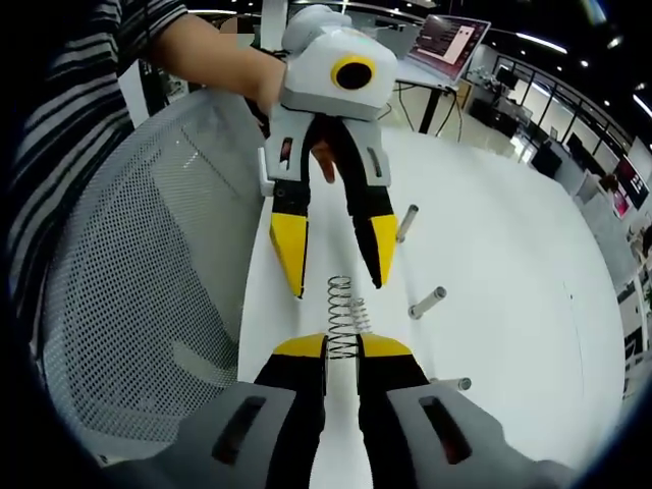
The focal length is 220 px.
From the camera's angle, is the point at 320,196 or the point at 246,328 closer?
the point at 246,328

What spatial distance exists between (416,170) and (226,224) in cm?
33.9

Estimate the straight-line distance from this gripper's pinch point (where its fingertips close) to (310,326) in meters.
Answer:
0.081

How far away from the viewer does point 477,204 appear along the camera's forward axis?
1.121 ft

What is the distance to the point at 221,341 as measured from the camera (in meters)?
0.192

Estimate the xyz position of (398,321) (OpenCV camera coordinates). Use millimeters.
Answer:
(67, 82, 207)

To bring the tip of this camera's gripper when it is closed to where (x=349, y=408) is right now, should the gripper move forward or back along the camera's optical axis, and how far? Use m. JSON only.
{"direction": "forward", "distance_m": 0.027}

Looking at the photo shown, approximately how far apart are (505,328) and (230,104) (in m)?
0.500

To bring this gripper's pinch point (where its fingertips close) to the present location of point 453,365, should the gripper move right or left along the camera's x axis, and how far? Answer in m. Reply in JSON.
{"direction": "right", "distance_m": 0.123}

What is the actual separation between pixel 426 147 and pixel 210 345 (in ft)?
1.808

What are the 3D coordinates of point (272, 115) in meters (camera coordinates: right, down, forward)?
(-0.043, -0.088, 0.128)

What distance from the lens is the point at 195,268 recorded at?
0.638ft

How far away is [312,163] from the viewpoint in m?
0.356

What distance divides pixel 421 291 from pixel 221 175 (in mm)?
287

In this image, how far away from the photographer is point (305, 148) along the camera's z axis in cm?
13.7

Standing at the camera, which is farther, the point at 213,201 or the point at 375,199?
the point at 213,201

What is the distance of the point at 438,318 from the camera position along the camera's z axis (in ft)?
0.692

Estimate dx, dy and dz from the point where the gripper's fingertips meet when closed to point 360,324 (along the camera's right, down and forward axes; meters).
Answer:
(0.021, 0.019, 0.075)

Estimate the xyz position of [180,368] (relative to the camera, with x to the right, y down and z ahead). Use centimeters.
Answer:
(-13.8, 11.3, 13.2)

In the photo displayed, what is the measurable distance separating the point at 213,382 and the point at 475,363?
0.278 meters

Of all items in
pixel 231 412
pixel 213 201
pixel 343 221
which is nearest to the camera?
pixel 231 412

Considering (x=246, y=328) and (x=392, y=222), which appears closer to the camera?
(x=392, y=222)

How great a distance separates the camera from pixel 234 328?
8.50 inches

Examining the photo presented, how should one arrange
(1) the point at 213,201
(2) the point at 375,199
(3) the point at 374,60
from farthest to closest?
(1) the point at 213,201 → (2) the point at 375,199 → (3) the point at 374,60

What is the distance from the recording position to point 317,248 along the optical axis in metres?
0.254

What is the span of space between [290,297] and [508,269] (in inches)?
12.73

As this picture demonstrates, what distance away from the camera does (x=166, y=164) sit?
16.8 cm
